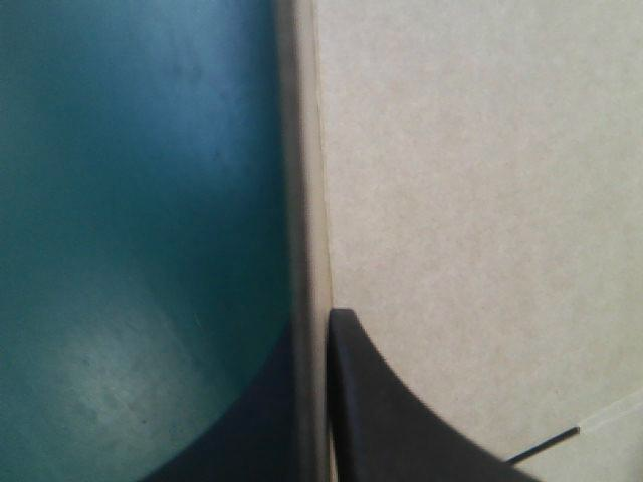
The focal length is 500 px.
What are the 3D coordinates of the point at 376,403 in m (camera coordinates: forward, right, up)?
(0.077, 0.009, -0.029)

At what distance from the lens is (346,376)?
8.6 centimetres

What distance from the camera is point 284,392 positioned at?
0.081 meters

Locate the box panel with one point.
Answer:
(483, 181)

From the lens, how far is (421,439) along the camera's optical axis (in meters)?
0.067

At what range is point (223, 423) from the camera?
0.239 feet

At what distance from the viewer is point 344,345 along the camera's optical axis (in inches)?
3.80

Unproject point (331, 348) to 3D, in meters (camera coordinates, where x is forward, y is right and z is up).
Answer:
(0.100, 0.003, -0.027)

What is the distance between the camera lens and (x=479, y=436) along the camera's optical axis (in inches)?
8.31

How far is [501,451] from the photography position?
0.214 m

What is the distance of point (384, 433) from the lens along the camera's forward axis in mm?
68
